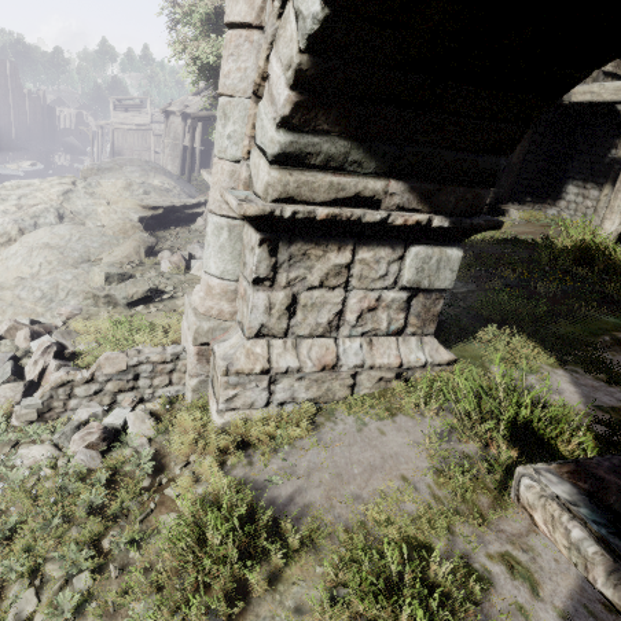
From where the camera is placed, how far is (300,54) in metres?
3.26

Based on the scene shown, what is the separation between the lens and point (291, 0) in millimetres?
3397

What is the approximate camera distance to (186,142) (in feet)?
130

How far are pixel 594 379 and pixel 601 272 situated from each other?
16.3 ft

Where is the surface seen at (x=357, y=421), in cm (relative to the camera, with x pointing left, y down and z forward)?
(-49, 122, 505)

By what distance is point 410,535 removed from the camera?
3.78 meters

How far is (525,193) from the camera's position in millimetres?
15342

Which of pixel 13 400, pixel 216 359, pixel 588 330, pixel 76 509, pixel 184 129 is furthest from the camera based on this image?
pixel 184 129

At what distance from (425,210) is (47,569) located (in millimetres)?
4827

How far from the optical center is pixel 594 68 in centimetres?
388

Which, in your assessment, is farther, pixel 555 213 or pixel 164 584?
pixel 555 213

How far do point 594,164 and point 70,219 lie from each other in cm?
1757

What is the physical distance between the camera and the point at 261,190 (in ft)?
13.6

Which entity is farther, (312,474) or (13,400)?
(13,400)

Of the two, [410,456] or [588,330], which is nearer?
[410,456]

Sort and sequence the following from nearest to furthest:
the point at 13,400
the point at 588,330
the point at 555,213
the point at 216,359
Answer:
the point at 216,359 → the point at 13,400 → the point at 588,330 → the point at 555,213

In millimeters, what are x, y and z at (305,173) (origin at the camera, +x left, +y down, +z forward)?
(66, -1302, 4138)

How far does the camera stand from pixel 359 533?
3815 millimetres

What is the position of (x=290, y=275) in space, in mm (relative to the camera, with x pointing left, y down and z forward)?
(240, -388, 4741)

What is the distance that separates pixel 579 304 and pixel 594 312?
0.59 metres

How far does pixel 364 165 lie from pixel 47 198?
1620 centimetres

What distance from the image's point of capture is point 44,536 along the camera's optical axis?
3641 millimetres

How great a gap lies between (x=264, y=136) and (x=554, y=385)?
435 centimetres
